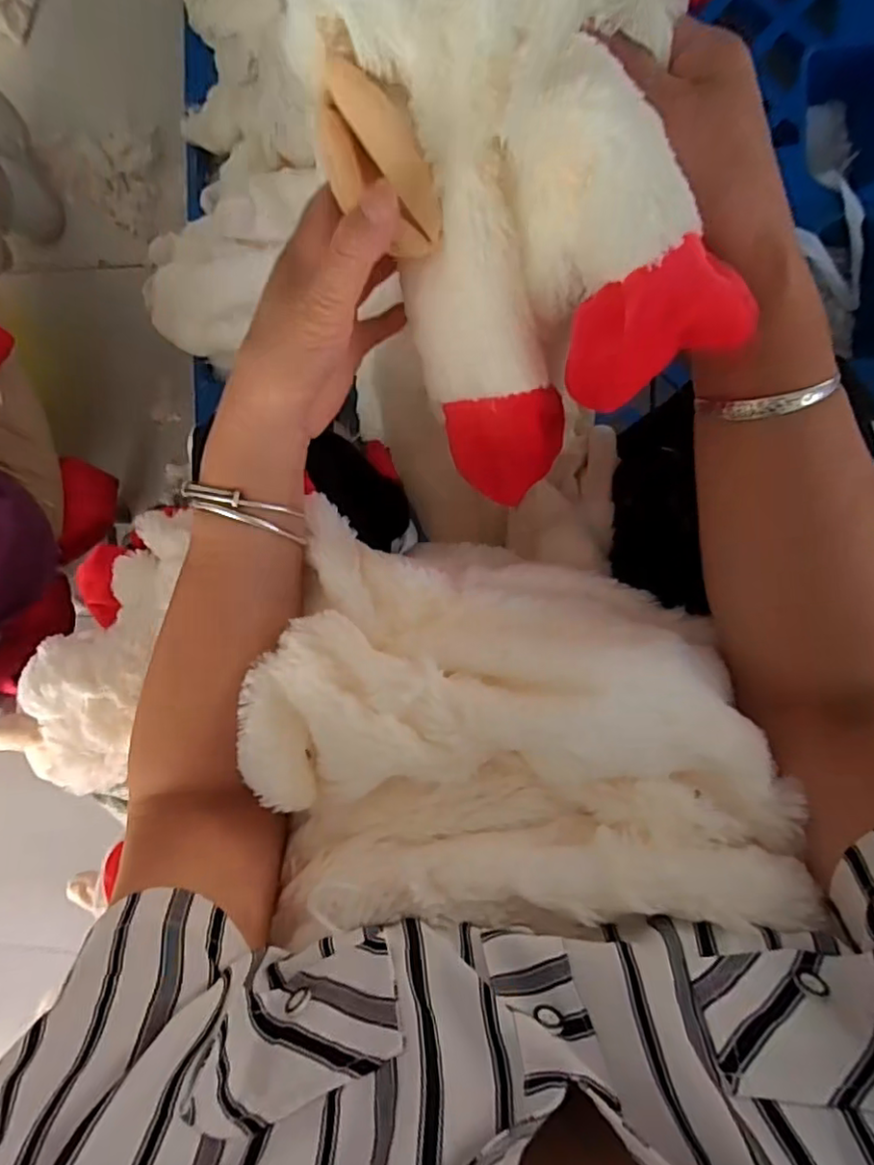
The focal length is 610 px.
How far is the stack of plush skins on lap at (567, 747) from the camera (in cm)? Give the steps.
Edges: (243, 780), (789, 780)
Physical size ≈ 27.9 cm
Apparent size = 789 - 243 = 546 px
Depth = focal length * physical size / apparent size = 610 * 27.9 / 546 = 31.2 cm
